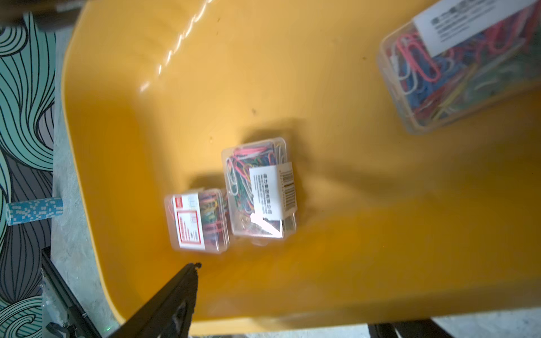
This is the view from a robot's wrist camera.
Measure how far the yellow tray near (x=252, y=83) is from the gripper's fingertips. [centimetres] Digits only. 13.0
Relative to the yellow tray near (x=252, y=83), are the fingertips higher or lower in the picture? lower
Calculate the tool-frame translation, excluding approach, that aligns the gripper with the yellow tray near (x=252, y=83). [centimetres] left 2.0, up 7.5
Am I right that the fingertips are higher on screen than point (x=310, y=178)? no
